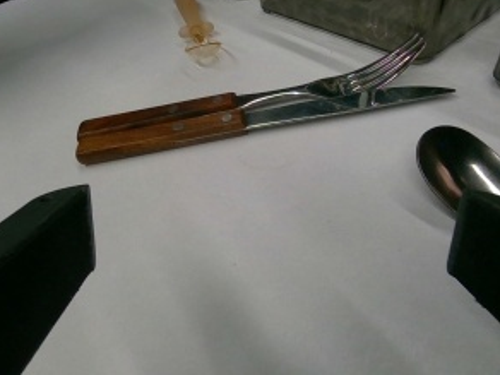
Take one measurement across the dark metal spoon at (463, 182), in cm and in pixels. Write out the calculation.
Physical size ≈ 2.9 cm
Opposite edges: (443, 203), (494, 152)
Apparent size = √((494 - 443)² + (203 - 152)²) = 72 px
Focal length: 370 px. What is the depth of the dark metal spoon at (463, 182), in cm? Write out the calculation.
Distance from the camera = focal length × physical size / apparent size = 370 × 2.9 / 72 = 14.9 cm
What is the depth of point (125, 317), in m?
0.145
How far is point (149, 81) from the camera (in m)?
0.263
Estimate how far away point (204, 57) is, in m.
0.270
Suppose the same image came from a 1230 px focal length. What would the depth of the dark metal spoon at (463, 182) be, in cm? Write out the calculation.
Distance from the camera = focal length × physical size / apparent size = 1230 × 2.9 / 72 = 49.5 cm
